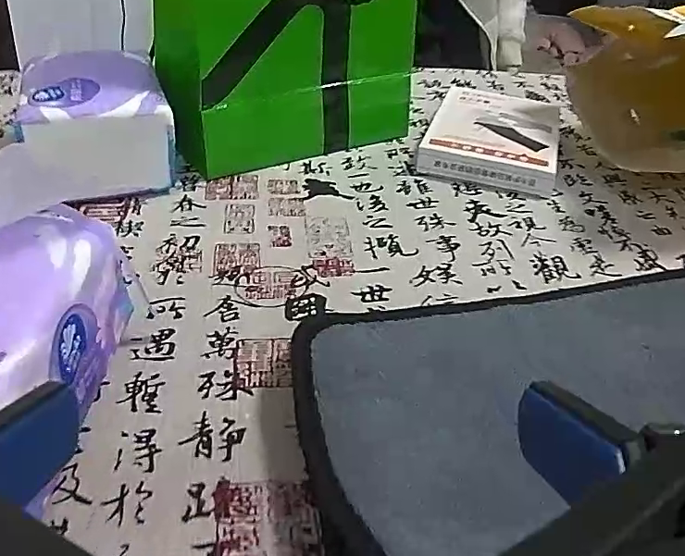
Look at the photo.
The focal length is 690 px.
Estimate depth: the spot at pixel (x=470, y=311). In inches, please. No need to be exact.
13 in

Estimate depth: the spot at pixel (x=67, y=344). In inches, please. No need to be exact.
10 in

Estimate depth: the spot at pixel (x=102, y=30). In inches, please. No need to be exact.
61 in

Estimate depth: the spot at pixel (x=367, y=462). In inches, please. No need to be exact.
10 in

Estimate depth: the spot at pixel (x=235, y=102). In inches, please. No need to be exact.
17 in

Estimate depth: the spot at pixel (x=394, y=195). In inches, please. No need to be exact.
18 in

